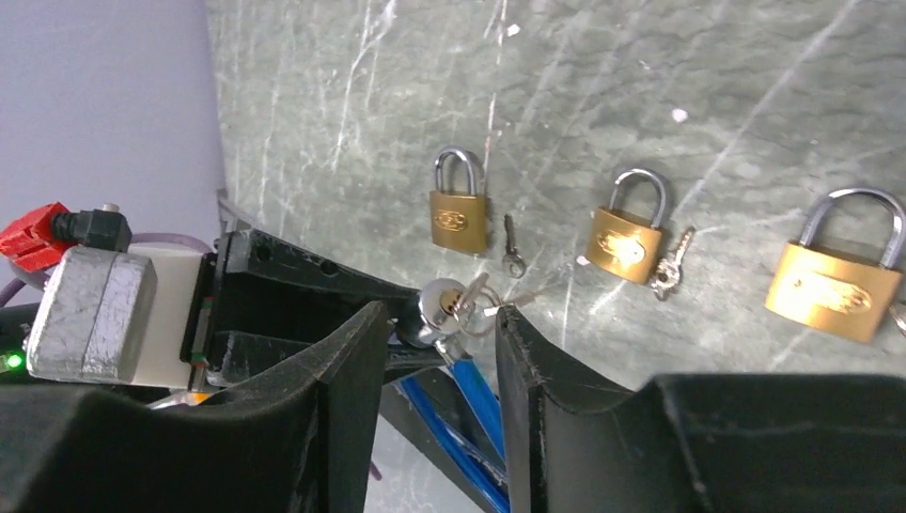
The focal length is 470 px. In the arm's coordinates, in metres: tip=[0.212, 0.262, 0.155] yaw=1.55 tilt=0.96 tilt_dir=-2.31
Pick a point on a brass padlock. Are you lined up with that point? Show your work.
Brass padlock: pixel (831, 293)
Where the gripper would land if lowered straight down: (639, 238)
Error right in the image: about 0.080 m
Error up in the image: about -0.007 m
Image right, in the arm's axes = (cos(yaw), sin(yaw)) = (cos(1.55), sin(1.55)) = (0.021, 1.000)
Image up, in the arm's axes = (-sin(yaw), cos(yaw)) = (-1.000, 0.021)
Move = error right * image right + error up * image up = 0.080 * (0.021, 1.000) + (-0.007) * (-1.000, 0.021) = (0.009, 0.080) m
Target = tip + move = (0.212, 0.262) + (0.009, 0.080) = (0.221, 0.342) m
Length of the move = sqrt(0.009^2 + 0.080^2) = 0.081 m
Lined up (within 0.02 m)? 0.081 >= 0.02, so no
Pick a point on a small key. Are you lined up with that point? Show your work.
Small key: pixel (668, 271)
Where the gripper would land if lowered straight down: (639, 238)
Error right in the image: about 0.011 m
Error up in the image: about -0.018 m
Image right, in the arm's axes = (cos(yaw), sin(yaw)) = (cos(1.55), sin(1.55)) = (0.021, 1.000)
Image up, in the arm's axes = (-sin(yaw), cos(yaw)) = (-1.000, 0.021)
Move = error right * image right + error up * image up = 0.011 * (0.021, 1.000) + (-0.018) * (-1.000, 0.021) = (0.018, 0.011) m
Target = tip + move = (0.212, 0.262) + (0.018, 0.011) = (0.230, 0.273) m
Length of the move = sqrt(0.018^2 + 0.011^2) = 0.021 m
Lined up (within 0.02 m)? 0.021 >= 0.02, so no
